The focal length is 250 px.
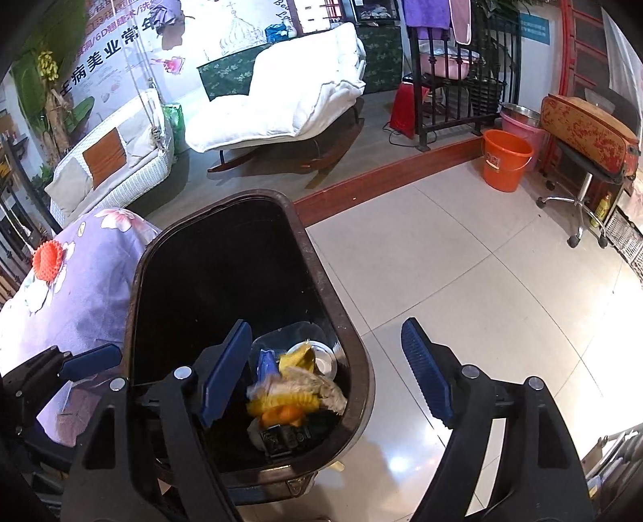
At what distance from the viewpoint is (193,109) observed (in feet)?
6.149

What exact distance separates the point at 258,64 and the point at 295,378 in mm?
1899

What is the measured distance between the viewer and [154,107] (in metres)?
1.085

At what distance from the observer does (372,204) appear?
1130mm

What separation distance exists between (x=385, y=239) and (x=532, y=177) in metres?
1.112

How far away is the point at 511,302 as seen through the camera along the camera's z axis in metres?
0.690

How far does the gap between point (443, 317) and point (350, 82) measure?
113.0cm

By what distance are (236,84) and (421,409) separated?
231.4 cm

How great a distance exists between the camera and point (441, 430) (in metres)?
0.502

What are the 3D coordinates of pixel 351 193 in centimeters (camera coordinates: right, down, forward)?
(13.7, -31.0, 110.3)

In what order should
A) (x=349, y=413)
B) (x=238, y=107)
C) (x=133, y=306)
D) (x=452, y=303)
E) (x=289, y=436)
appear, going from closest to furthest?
(x=349, y=413), (x=133, y=306), (x=289, y=436), (x=452, y=303), (x=238, y=107)

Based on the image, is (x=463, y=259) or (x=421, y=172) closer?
(x=463, y=259)

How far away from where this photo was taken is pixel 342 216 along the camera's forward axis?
1121mm

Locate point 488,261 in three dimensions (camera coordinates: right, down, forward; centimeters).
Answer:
(64.9, 0.4, 81.5)

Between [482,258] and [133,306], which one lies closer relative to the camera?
[133,306]

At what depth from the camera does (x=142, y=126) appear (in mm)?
1166

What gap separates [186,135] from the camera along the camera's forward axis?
1.005 metres

